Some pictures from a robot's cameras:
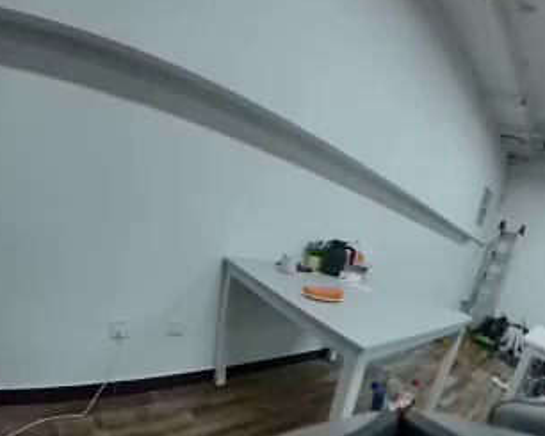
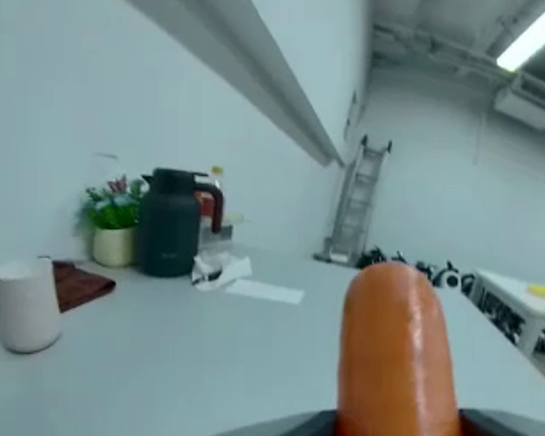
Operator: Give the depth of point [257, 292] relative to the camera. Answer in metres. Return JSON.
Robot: {"estimate_m": 0.57}
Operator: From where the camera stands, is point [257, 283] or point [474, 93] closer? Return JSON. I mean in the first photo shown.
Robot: {"estimate": "point [257, 283]"}
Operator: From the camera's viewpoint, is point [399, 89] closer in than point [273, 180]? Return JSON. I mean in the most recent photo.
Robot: {"estimate": false}
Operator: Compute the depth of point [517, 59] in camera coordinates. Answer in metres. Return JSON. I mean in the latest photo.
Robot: {"estimate_m": 1.70}
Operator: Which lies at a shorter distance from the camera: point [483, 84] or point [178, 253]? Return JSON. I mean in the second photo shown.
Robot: {"estimate": "point [178, 253]"}
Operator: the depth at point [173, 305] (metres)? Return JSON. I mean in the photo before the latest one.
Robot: {"estimate_m": 1.35}
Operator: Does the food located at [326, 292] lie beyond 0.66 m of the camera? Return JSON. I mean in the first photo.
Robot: {"estimate": true}
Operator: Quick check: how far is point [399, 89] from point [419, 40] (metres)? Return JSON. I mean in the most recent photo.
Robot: {"estimate_m": 0.80}
